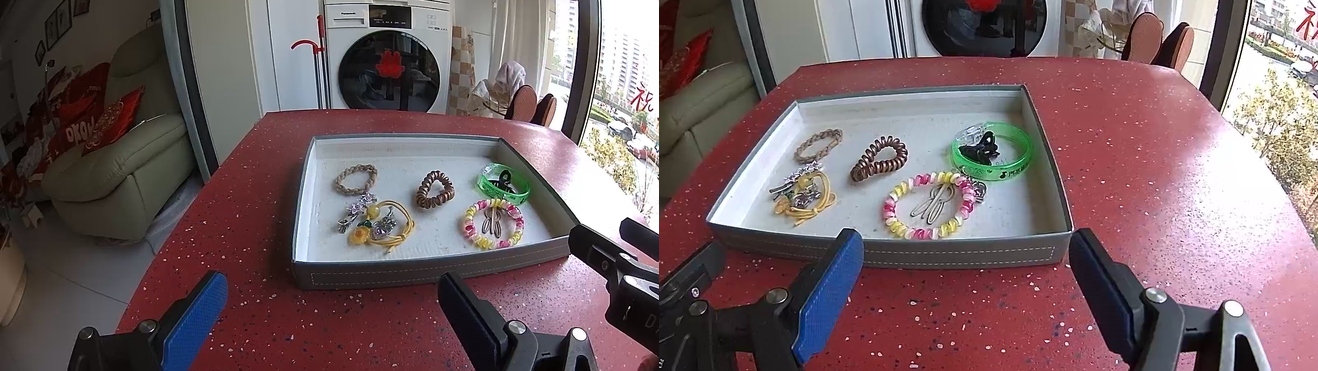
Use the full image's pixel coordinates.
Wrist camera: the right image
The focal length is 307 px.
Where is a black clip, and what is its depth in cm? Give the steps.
Position in the image: (979, 148)
Endpoints: (968, 159), (996, 143)
Apparent size = sqrt((996 - 968)**2 + (159 - 143)**2) = 32 px
Physical size ~ 2.8 cm
Depth = focal length * physical size / apparent size = 307 * 2.8 / 32 = 26.9 cm
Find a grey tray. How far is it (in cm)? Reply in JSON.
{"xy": [954, 253], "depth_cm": 18.4}
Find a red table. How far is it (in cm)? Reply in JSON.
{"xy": [1162, 171], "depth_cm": 26.3}
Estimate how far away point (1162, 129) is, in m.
0.321
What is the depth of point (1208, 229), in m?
0.199
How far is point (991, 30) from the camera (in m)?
1.153
